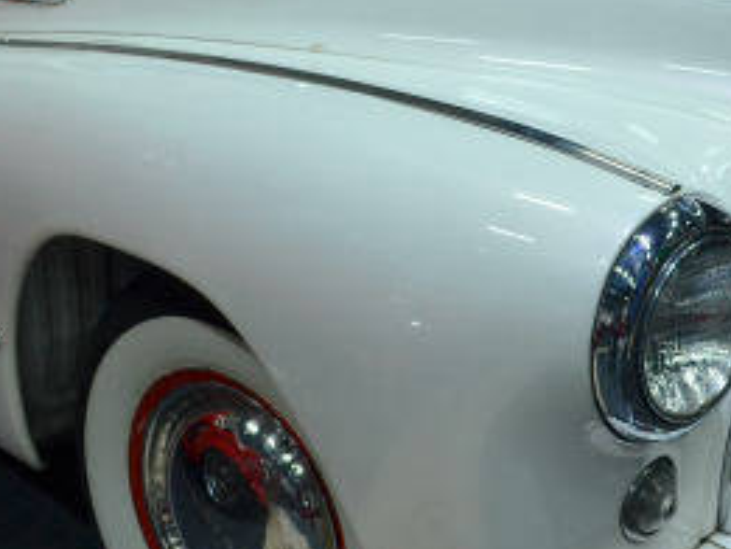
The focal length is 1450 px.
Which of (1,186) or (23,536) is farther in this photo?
(23,536)

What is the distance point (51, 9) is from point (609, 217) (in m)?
1.15

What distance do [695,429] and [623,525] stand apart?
0.12 m

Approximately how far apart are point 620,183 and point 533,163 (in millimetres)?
96

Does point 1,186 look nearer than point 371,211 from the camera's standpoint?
No

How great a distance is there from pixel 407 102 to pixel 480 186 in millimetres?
227

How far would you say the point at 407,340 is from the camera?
4.78ft

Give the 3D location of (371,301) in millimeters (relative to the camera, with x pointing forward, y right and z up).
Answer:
(1485, 6, -27)

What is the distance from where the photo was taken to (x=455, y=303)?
1.43 meters

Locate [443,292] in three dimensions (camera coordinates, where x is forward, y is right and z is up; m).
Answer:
(1.44, 0.08, -0.02)

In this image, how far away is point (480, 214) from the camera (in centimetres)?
146

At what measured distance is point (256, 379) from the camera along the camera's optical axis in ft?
5.62

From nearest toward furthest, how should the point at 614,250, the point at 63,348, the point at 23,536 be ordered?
the point at 614,250
the point at 63,348
the point at 23,536

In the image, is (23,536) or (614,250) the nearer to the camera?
(614,250)

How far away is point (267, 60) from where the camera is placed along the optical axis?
1.88 metres

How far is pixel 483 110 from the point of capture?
1.64 metres

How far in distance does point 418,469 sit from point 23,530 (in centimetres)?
131

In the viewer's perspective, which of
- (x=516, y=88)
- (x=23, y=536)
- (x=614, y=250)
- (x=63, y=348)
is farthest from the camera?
(x=23, y=536)

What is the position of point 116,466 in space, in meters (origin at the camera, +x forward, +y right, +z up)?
(2.05, -0.34, -0.26)

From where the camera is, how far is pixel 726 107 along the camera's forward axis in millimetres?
1718

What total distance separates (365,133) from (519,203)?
0.24 meters

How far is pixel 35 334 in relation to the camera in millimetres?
2123

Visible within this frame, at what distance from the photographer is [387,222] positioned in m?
1.50
